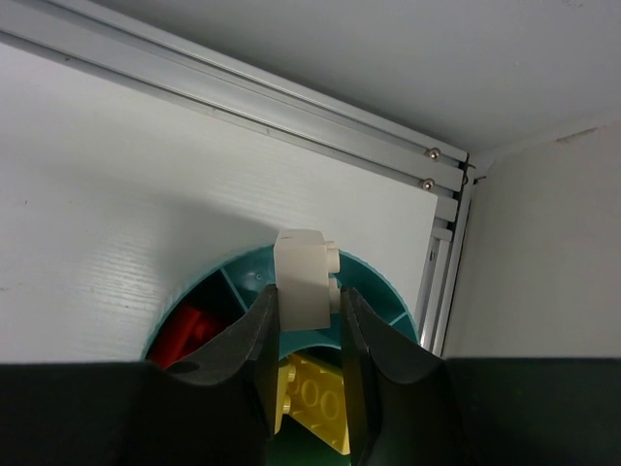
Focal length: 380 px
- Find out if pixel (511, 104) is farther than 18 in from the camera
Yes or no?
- no
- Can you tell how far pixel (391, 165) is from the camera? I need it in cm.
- 32.6 cm.
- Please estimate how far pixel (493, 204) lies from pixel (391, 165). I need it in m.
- Roughly 0.108 m.
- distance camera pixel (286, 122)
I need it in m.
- The depth is 0.291 m.
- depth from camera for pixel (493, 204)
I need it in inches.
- I'd estimate 13.9 in.
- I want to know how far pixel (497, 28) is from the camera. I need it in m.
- The depth is 0.215 m.
